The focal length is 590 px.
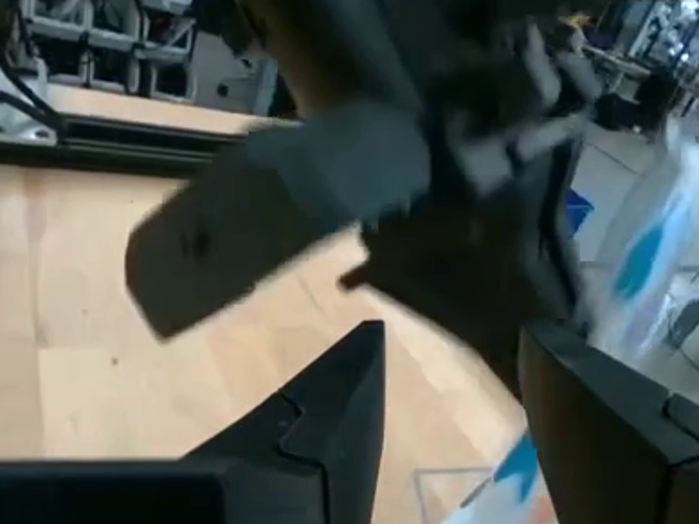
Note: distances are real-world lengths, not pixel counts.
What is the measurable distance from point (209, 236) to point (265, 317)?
1.075 feet

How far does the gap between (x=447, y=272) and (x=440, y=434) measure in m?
0.243

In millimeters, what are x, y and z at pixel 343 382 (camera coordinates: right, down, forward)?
(-1, 16, 78)

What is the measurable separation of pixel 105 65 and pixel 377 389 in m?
2.170

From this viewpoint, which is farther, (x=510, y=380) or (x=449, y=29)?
(x=510, y=380)

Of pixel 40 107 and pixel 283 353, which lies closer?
pixel 283 353

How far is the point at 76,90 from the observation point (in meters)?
0.618

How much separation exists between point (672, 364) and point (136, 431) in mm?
2539

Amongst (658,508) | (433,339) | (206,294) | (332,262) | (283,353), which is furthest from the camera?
(332,262)

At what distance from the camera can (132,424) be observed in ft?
1.026

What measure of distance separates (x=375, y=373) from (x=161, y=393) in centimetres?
27.8

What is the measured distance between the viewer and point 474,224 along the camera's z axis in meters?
0.150

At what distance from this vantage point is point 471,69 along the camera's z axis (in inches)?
5.42

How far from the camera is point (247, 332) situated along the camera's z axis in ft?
1.313

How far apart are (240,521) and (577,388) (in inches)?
2.18

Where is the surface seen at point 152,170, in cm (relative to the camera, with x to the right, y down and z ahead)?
(-17.4, -8.2, 53.0)

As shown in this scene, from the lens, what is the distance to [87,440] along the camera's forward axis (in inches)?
11.70

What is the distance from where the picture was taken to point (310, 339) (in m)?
0.416

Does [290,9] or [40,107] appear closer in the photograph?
[290,9]

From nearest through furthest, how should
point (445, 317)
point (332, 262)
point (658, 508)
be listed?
point (658, 508), point (445, 317), point (332, 262)

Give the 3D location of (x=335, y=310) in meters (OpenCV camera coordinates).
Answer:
(-0.009, 0.037, 0.454)

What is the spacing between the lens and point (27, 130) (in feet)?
1.569

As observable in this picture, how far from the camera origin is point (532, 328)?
3.89 inches
